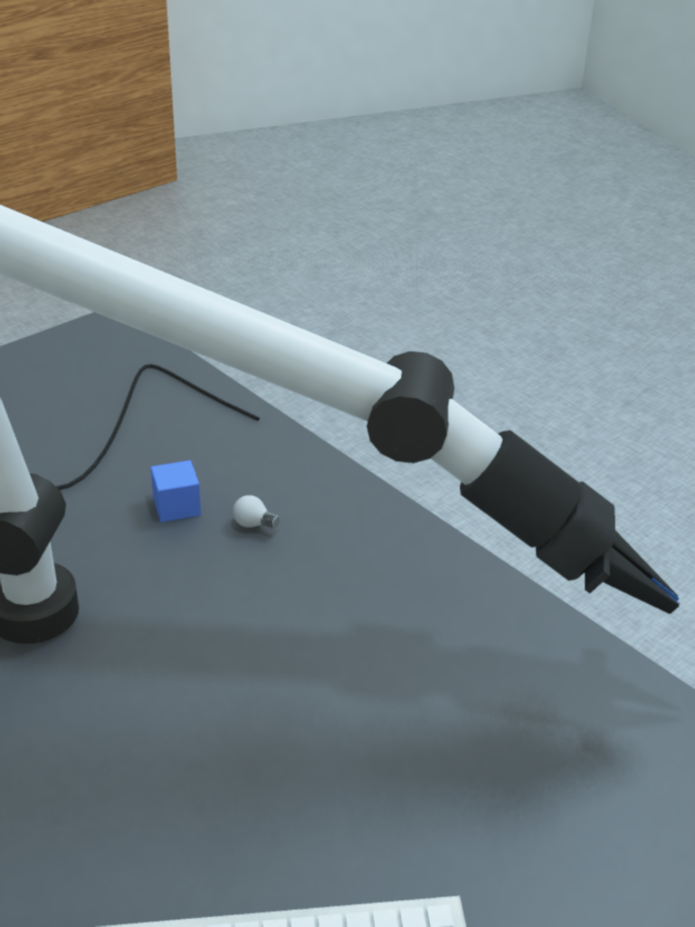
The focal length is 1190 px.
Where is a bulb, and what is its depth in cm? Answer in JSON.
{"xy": [253, 513], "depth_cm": 116.1}
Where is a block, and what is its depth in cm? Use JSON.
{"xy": [176, 491], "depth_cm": 116.5}
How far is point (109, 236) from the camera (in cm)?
348.5
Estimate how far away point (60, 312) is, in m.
3.120
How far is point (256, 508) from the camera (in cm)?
116.2
